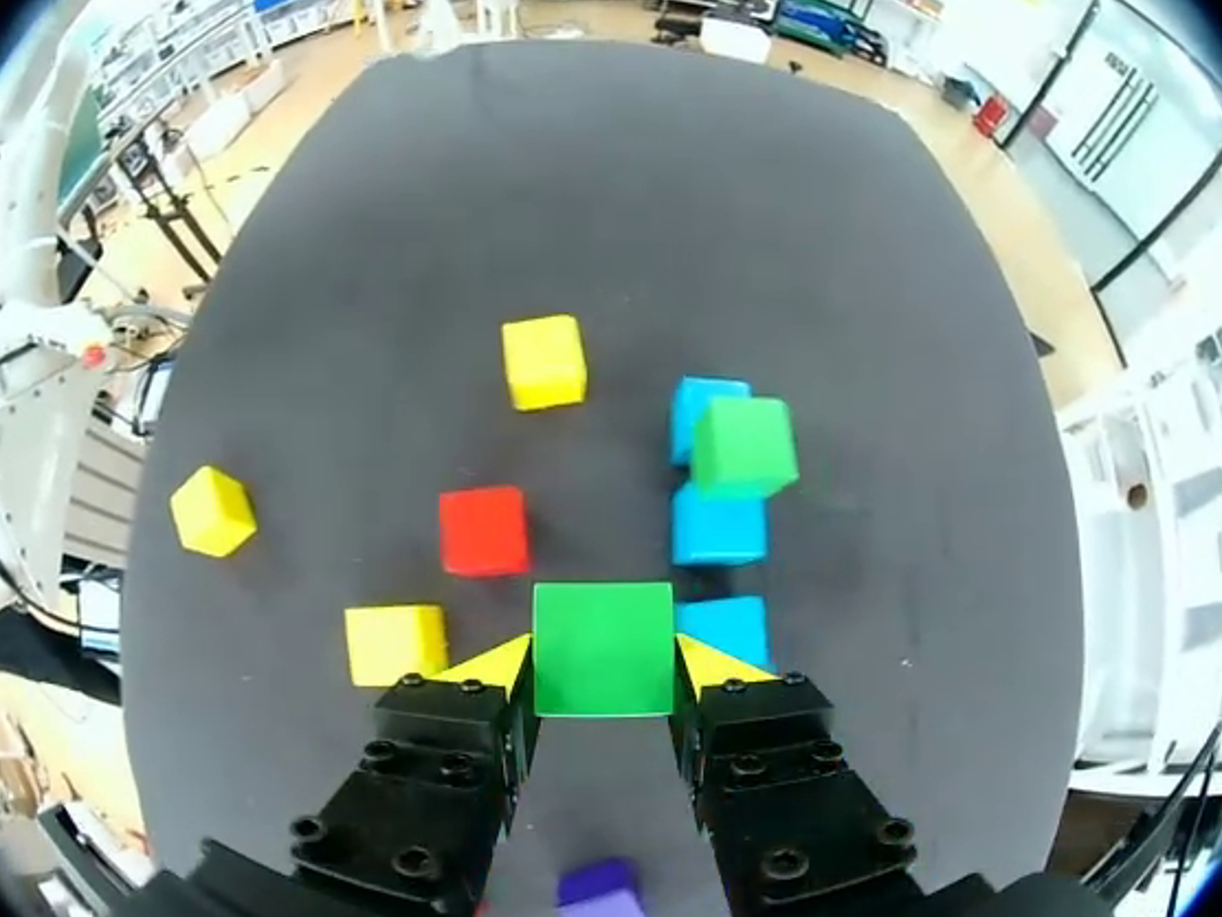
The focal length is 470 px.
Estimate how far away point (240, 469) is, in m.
0.189
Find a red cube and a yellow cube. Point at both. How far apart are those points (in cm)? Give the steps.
Red cube: pixel (482, 520), depth ≈ 16.5 cm
Yellow cube: pixel (546, 366), depth ≈ 18.8 cm
Gap in the image plane ≈ 6.5 cm
Depth gap = 18.8 - 16.5 = 2.3 cm
Distance = √(gap in the image plane² + depth gap²) = √(6.5² + 2.3²) = 6.9 cm
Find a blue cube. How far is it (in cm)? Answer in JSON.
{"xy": [682, 401], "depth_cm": 19.3}
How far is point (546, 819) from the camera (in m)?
0.156
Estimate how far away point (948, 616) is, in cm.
19.5
